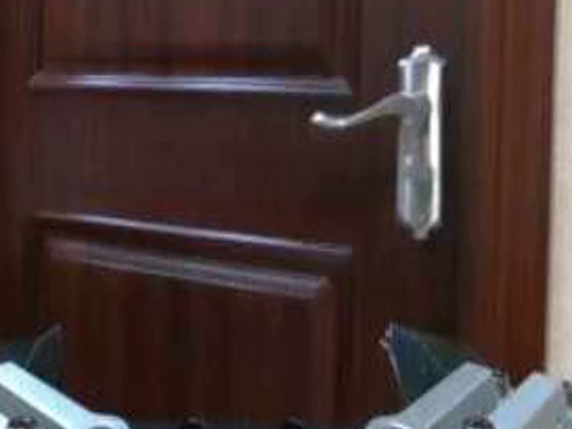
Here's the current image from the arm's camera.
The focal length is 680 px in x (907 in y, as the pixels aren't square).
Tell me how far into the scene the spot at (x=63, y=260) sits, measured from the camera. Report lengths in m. 0.888 m
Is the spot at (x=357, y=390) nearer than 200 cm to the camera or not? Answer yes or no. yes
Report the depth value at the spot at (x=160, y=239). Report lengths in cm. 84.3 cm
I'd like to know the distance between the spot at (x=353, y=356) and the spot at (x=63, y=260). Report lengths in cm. 38.8 cm
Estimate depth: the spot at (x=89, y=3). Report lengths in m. 0.849 m
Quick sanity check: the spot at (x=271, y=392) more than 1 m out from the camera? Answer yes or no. no
